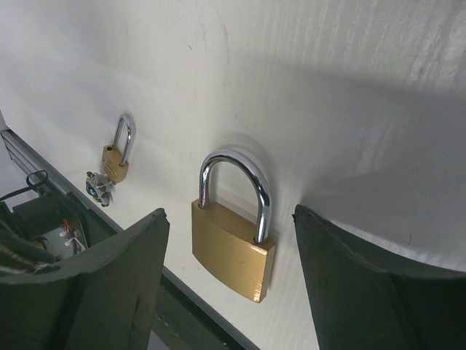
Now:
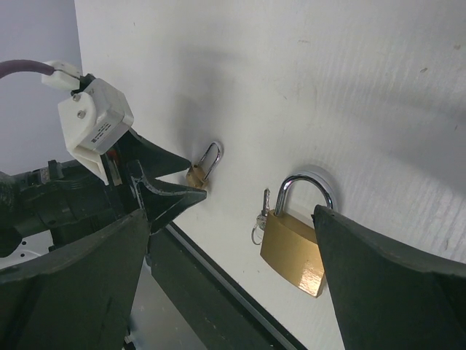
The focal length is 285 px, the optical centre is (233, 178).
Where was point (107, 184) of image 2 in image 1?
moved
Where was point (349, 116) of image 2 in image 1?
[272, 66]
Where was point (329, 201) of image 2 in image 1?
[259, 188]
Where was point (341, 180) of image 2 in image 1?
[273, 158]
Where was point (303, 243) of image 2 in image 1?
[234, 243]
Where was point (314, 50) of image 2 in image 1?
out of view
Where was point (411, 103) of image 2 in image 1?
[354, 38]
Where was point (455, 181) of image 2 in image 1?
[421, 154]
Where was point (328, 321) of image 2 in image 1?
[277, 323]
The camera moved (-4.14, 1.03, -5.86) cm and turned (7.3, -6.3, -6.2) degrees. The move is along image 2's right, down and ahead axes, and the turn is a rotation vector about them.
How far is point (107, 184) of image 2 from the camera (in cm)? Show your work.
Same point in image 1: it moved, so can't triangulate
Depth ≈ 24.2 cm
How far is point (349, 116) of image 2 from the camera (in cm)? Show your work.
Same point in image 1: (272, 66)
Lens distortion: small
Without the rotation = (272, 66) rotated by (-7.3, 6.3, 6.2) degrees = (312, 110)
Disparity in x = 312 − 349 = -37 px
Pixels from centre = 312 − 233 = 79 px
Depth = (focal length × move right − pixels from centre × move ahead) ÷ disparity = (285 × (-4.14) − 79 × (-5.86)) ÷ (-37) = (-1179.9 − (-462.94)) ÷ (-37) = -716.96 ÷ (-37) = 19.4 cm
